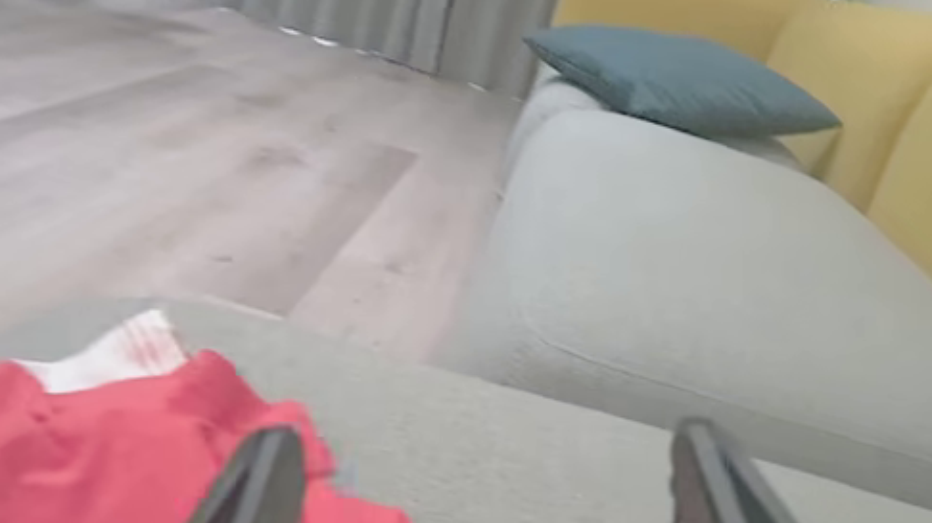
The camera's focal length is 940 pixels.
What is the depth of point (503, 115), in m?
3.28
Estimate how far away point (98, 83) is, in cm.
222.6
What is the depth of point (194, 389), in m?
0.34
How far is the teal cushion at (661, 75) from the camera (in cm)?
187.4
